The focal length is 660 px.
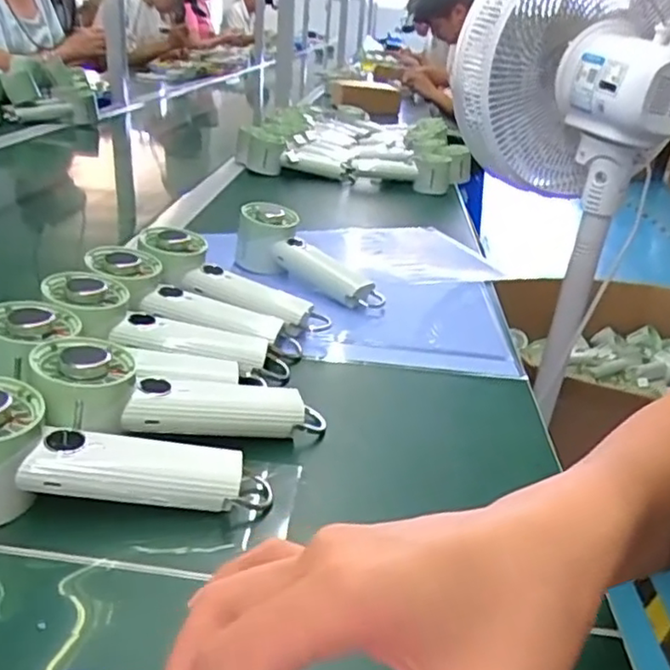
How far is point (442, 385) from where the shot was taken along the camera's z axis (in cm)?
56.4

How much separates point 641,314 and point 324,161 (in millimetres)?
985

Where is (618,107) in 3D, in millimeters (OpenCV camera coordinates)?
(321, -257, 747)

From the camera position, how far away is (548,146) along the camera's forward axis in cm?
88.2

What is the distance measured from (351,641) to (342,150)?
1225mm

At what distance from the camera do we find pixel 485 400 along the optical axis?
1.824 ft

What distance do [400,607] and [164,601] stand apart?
205 millimetres

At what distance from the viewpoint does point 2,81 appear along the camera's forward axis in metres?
1.352

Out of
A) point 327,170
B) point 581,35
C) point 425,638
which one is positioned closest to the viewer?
point 425,638

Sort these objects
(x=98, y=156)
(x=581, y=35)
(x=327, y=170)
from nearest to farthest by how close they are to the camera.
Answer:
1. (x=581, y=35)
2. (x=327, y=170)
3. (x=98, y=156)

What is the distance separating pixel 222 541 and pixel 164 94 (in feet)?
6.803

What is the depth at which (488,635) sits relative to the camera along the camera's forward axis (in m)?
0.179

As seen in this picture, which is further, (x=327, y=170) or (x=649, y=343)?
(x=649, y=343)

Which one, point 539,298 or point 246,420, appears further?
point 539,298

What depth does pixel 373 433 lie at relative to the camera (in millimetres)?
523

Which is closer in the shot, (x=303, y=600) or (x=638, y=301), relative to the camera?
(x=303, y=600)

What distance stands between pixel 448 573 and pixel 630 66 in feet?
2.332

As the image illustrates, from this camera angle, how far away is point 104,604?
13.21 inches

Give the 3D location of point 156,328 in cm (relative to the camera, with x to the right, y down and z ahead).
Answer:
(-13.9, -0.5, 51.3)

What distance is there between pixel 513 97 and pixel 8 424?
2.422 feet

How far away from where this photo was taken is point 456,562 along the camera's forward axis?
19.0cm

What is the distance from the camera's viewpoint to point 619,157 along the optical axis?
0.816 m

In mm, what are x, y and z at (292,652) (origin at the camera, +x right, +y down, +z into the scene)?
(-11, 83, 173)
